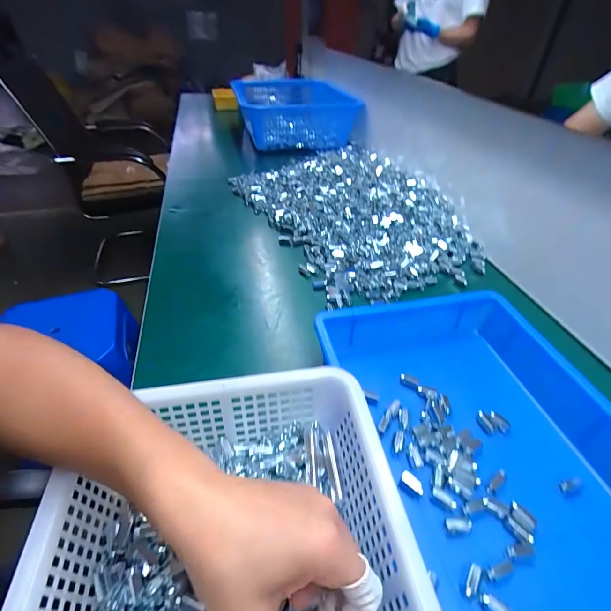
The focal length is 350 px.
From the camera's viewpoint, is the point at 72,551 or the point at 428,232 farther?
the point at 428,232

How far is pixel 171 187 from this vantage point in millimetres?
833

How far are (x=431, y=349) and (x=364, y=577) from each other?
0.323 m

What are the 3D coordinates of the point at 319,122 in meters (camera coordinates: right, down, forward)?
(0.042, -0.550, 1.043)

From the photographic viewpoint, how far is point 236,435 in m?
0.324

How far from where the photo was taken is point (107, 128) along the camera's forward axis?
181.9cm

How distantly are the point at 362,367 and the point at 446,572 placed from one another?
24.0cm

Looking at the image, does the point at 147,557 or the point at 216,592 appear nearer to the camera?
the point at 216,592

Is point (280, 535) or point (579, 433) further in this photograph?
point (579, 433)

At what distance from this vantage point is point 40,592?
20.1cm

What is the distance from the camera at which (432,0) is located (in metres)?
1.522

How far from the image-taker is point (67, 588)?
0.714 ft

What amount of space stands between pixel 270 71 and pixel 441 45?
83.9 centimetres

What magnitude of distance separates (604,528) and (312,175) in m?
0.726

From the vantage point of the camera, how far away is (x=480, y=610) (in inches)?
9.96

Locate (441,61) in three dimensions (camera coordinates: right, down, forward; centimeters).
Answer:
(66.6, -119.5, 169.9)

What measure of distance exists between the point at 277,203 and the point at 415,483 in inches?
23.13

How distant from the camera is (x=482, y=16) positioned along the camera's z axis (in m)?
1.537

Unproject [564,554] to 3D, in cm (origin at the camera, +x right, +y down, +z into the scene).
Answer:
(21.0, 20.2, 28.2)

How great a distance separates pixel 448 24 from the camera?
1530 mm

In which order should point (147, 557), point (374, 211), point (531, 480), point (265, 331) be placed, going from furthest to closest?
point (374, 211) > point (265, 331) > point (531, 480) > point (147, 557)

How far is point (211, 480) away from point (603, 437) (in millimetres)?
352

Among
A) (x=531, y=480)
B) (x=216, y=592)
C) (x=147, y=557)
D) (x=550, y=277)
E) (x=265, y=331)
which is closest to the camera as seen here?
(x=216, y=592)
